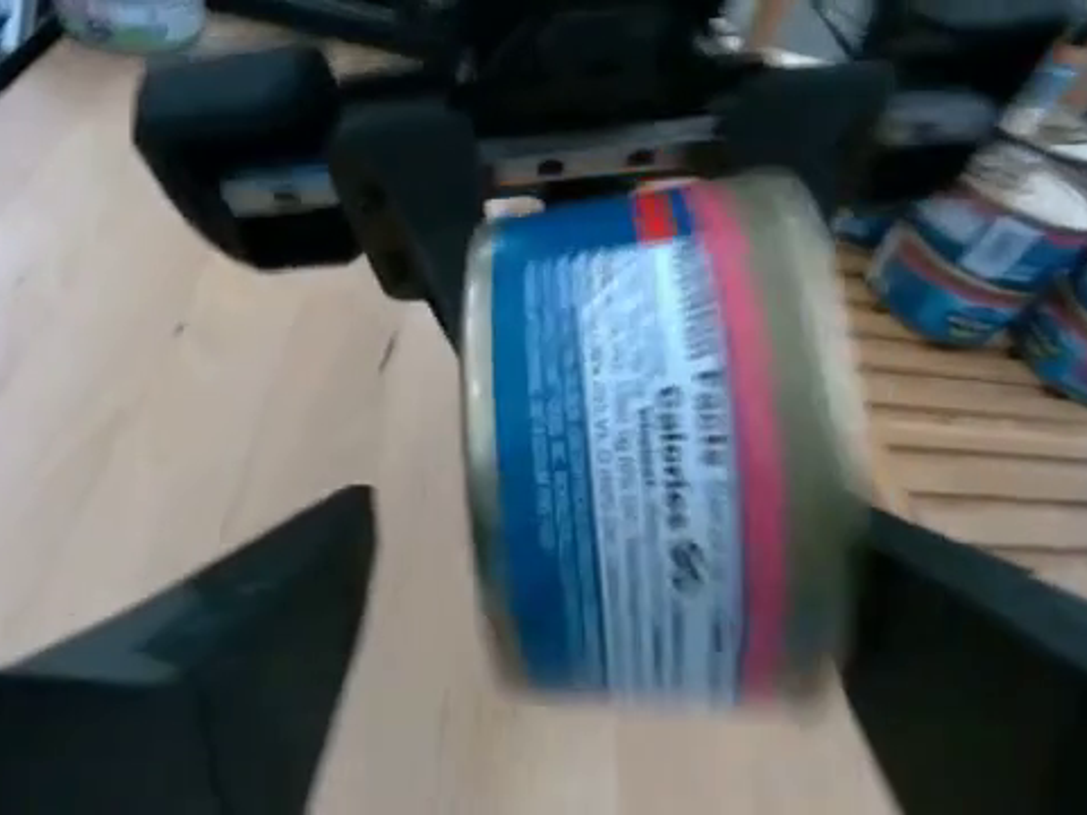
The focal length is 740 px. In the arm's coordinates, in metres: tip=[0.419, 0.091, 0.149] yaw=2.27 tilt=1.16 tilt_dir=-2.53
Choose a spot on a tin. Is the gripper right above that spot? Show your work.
Tin: pixel (657, 431)
Where the gripper would land: (580, 534)
Offset right in the picture ≈ 0.002 m
Offset up in the picture ≈ -0.004 m
Picture right, in the arm's axes = (cos(yaw), sin(yaw)) = (cos(2.27), sin(2.27)) = (-0.644, 0.765)
Picture up, in the arm's axes = (-sin(yaw), cos(yaw)) = (-0.765, -0.644)
Move = offset right × picture right + offset up × picture up = 0.002 × (-0.644, 0.765) + (-0.004) × (-0.765, -0.644) = (0.002, 0.004) m
Target = tip + move = (0.419, 0.091) + (0.002, 0.004) = (0.421, 0.095) m
Distance to move = √(0.002² + 0.004²) = 0.004 m
Lined up (within 0.02 m)? 0.004 < 0.02, so yes
